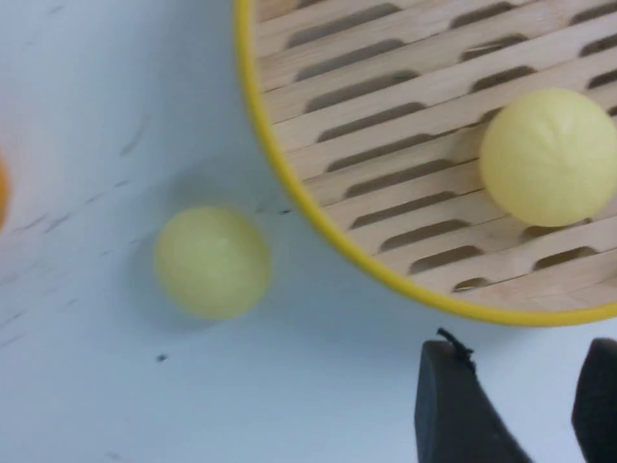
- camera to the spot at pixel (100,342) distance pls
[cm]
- 28.9 centimeters
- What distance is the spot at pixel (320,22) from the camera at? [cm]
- 23.9 centimeters
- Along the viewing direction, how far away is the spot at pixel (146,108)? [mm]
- 277 millimeters
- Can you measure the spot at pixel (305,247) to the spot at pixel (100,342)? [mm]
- 114 millimeters
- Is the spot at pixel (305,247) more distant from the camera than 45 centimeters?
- no
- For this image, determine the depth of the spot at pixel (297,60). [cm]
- 24.3 centimeters
